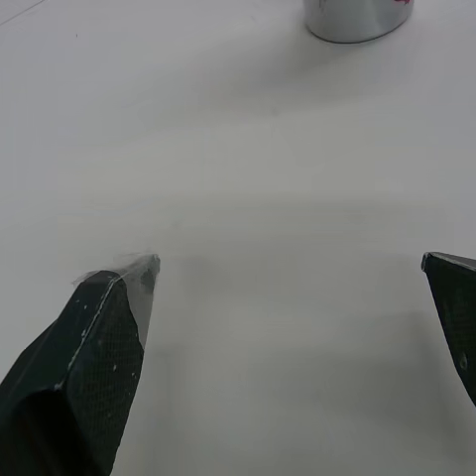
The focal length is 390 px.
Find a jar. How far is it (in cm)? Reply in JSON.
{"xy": [355, 18], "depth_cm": 16.6}
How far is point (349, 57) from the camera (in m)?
0.17
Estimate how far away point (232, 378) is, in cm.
10.1
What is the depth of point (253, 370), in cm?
10.2
